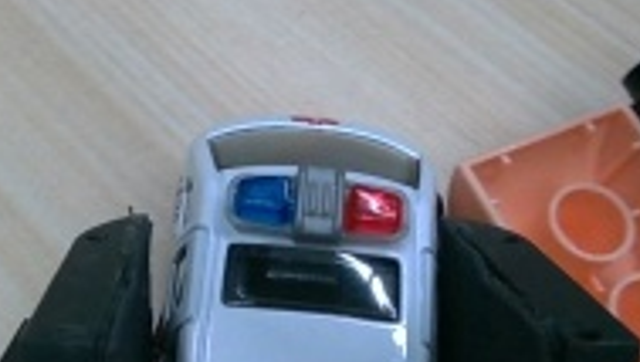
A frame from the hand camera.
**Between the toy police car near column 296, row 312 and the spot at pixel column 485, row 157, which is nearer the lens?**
the toy police car near column 296, row 312

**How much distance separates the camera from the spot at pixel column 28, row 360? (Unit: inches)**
roughly 2.5 in

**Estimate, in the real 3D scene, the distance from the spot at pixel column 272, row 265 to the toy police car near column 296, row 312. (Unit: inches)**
roughly 0.2 in

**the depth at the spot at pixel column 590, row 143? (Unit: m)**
roughly 0.124 m

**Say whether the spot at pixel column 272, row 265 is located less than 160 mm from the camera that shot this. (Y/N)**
Y

